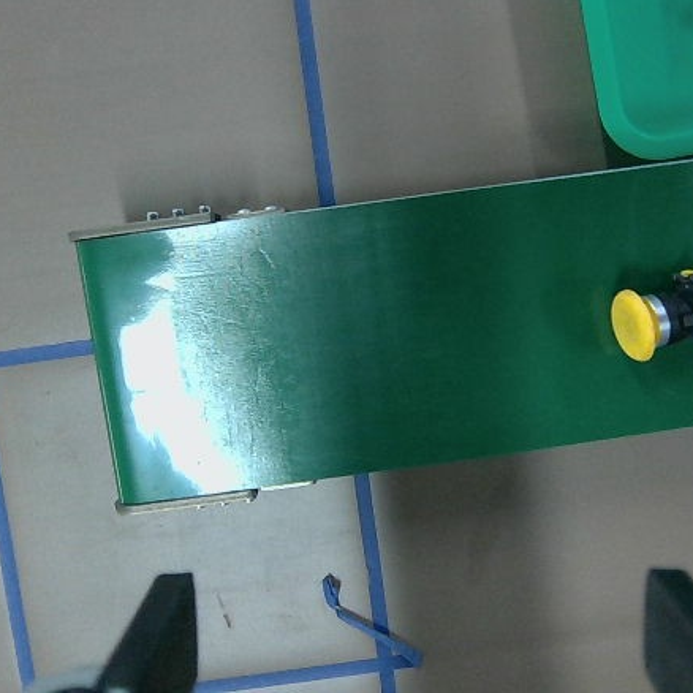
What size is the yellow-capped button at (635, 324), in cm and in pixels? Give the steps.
True size ≈ 3.8 cm
Edges: (624, 290), (647, 359)
Apparent size = √((647 − 624)² + (359 − 290)²) = 73 px
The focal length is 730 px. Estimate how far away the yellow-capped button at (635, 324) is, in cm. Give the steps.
Depth = focal length × true size / apparent size = 730 × 3.8 / 73 = 38.0 cm
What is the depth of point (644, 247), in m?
0.401
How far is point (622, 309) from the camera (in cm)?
39.4
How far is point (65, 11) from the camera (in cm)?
45.5
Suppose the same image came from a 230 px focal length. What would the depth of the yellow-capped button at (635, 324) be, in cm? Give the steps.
Depth = focal length × true size / apparent size = 230 × 3.8 / 73 = 12.0 cm
